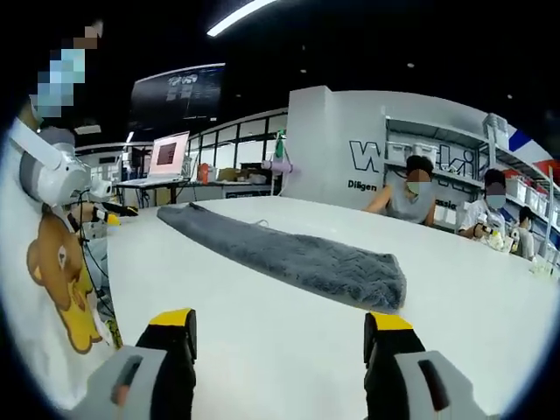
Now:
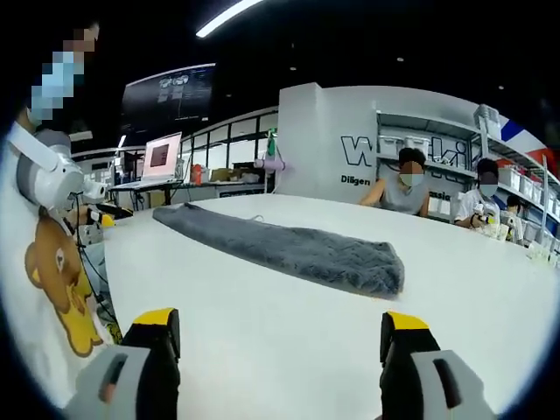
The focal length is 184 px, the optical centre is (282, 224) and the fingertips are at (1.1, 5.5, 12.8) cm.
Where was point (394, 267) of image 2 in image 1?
[397, 282]
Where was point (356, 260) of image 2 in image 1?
[359, 272]
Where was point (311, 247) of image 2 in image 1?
[315, 256]
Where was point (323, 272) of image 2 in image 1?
[325, 284]
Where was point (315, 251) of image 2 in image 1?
[318, 261]
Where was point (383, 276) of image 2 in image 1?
[385, 291]
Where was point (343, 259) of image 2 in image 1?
[346, 270]
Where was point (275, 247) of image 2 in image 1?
[278, 255]
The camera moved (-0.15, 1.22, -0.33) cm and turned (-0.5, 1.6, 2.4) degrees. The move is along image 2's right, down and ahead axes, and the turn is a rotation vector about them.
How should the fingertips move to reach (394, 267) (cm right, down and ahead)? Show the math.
Match in image 1: (397, 282)
Lens distortion: too large to triangulate
Depth ~ 23.0 cm
Right of the camera ~ 16.5 cm
Down from the camera ~ 6.4 cm
From the fingertips = (right, down, depth) - fingertips = (16.5, 6.4, 23.0) - (1.1, 5.5, 12.8) = (15.4, 0.9, 10.2) cm
Between the fingers? no
